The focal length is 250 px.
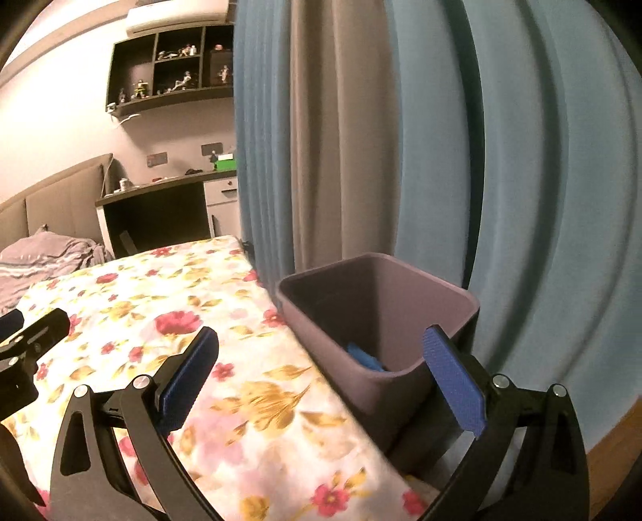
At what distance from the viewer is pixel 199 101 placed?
1.48 meters

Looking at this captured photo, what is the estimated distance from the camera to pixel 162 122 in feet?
4.62

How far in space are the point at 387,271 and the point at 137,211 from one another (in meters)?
1.67

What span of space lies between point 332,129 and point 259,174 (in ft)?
1.73

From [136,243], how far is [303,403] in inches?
70.45

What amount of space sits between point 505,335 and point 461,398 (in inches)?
10.90

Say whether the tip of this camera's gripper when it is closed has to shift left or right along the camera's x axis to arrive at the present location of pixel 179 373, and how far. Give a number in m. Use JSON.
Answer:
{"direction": "left", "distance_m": 0.050}

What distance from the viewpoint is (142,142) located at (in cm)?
138.7

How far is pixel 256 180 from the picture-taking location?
978mm

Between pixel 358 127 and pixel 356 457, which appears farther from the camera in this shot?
pixel 358 127

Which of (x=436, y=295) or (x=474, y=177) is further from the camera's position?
(x=436, y=295)

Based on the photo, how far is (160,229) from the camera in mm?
1450

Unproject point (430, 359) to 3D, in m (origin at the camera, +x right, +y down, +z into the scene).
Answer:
(0.050, 0.043, 0.097)

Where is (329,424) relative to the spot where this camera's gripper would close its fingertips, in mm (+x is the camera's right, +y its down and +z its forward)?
(9, 117, 70)

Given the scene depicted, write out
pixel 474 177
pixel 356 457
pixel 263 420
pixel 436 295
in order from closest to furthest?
1. pixel 356 457
2. pixel 263 420
3. pixel 474 177
4. pixel 436 295

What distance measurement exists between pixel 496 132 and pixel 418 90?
142 millimetres

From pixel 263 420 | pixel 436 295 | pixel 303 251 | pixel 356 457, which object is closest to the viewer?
pixel 356 457

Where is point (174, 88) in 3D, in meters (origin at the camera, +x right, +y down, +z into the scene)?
(-1.016, -1.230, 1.203)

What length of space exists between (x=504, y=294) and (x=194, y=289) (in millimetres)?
500

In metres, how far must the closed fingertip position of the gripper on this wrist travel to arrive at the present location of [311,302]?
0.29

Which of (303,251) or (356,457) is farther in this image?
(303,251)

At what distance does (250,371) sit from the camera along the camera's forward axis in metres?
0.26

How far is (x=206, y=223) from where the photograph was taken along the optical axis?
56.38 inches

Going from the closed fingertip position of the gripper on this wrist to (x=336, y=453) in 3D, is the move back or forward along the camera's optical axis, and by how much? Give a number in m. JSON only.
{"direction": "forward", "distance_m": 0.041}

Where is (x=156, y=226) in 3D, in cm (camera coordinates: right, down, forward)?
(-111.8, -25.1, 143.3)

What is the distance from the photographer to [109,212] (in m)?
1.10

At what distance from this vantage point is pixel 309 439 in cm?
18.4
